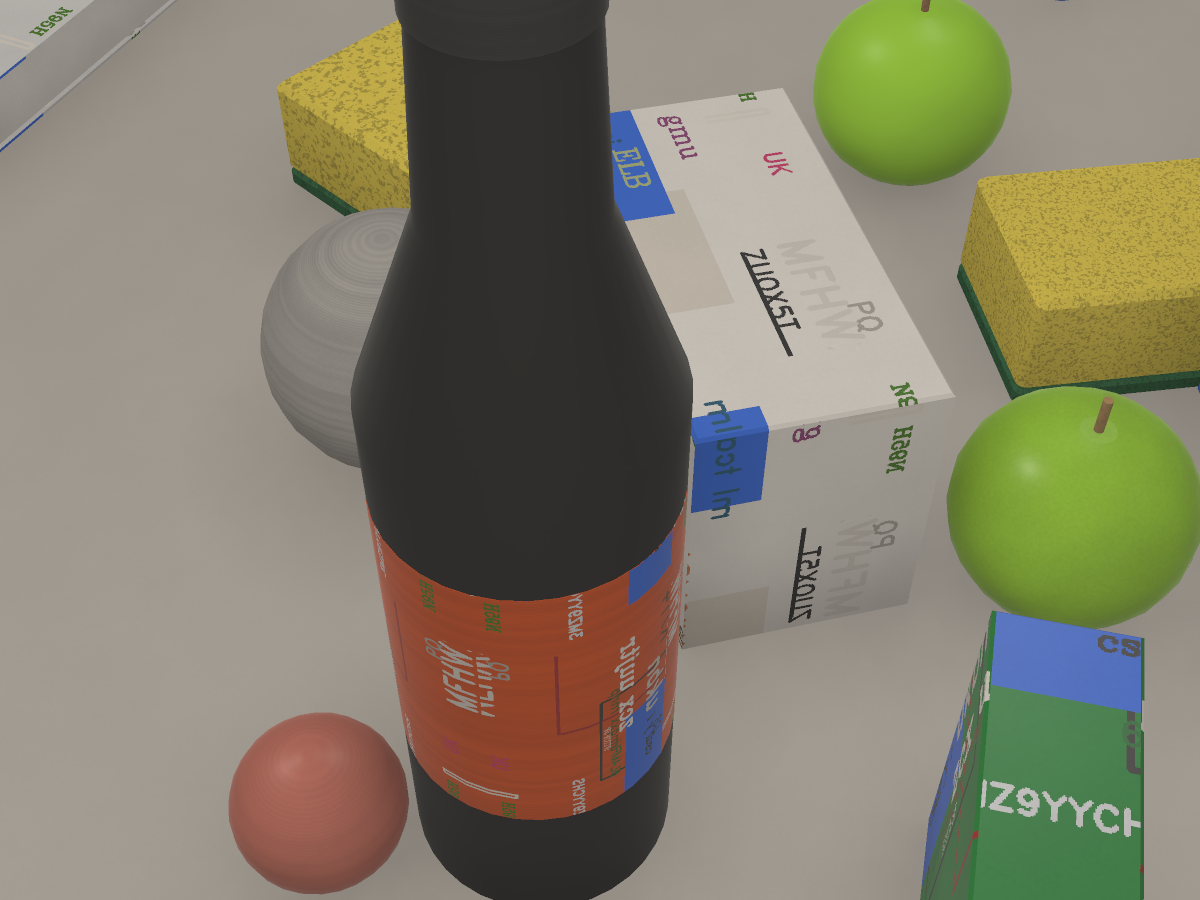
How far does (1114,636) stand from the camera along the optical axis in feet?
1.004

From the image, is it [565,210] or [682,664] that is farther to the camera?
[682,664]

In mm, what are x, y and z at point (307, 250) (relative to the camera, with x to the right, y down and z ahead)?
(-76, -52, 411)

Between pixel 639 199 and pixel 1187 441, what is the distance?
0.179 metres

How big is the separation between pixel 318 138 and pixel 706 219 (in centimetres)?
16.5

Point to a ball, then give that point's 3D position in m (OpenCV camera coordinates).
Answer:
(318, 803), at (-0.060, 0.075, 0.334)

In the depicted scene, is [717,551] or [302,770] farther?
[717,551]

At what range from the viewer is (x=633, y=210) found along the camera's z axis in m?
0.401

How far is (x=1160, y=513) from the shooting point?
37.2 cm

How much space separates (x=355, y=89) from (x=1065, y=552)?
0.885 feet

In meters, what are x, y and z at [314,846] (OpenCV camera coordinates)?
(-0.061, 0.084, 0.334)

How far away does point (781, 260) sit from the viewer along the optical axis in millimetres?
388

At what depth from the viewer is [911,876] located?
1.189 ft

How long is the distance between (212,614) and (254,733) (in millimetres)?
40

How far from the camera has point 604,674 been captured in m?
0.295

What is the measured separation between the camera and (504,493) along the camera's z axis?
0.833 feet

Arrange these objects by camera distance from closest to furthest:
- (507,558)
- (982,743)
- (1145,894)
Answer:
1. (507,558)
2. (982,743)
3. (1145,894)

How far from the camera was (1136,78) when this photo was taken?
0.578m
